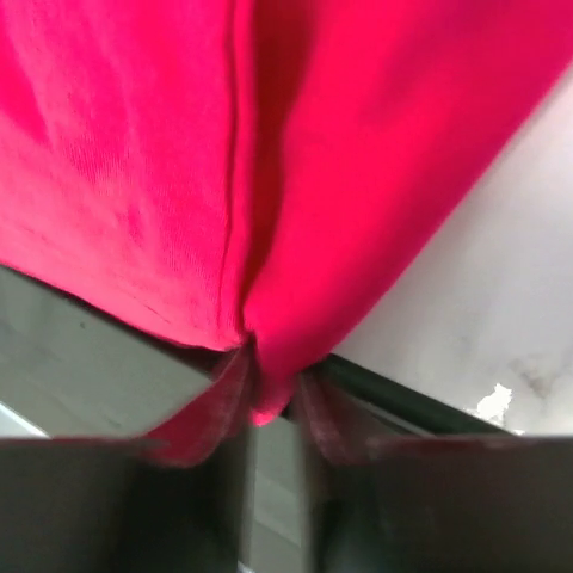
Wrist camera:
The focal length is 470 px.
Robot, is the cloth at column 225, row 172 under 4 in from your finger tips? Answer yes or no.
Yes.
